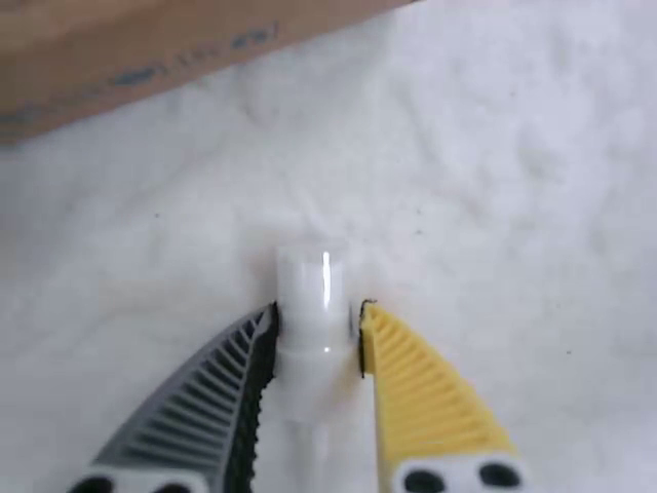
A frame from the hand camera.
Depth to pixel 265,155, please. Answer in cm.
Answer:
12.3
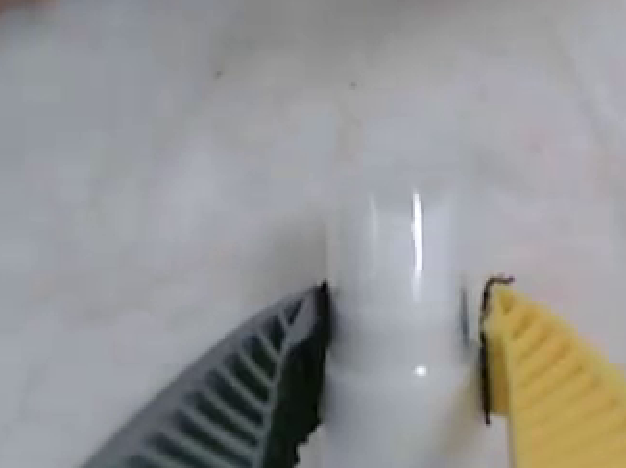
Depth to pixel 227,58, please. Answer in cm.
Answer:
13.8
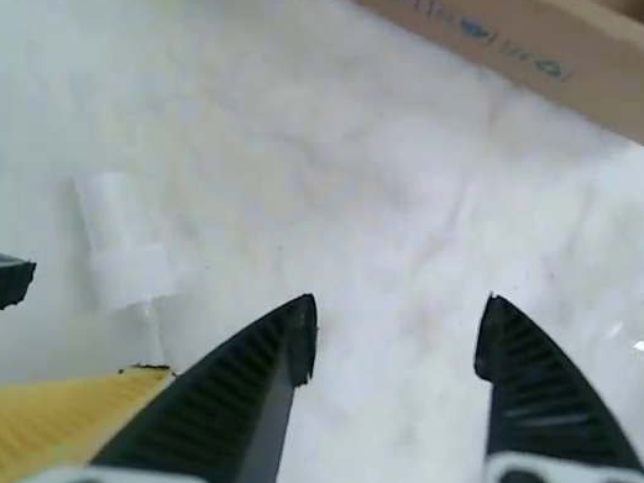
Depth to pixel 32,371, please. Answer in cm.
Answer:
18.2
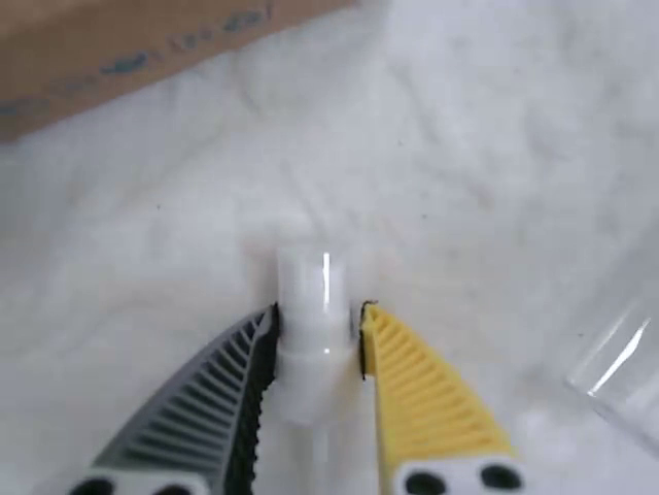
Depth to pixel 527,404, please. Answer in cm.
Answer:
14.2
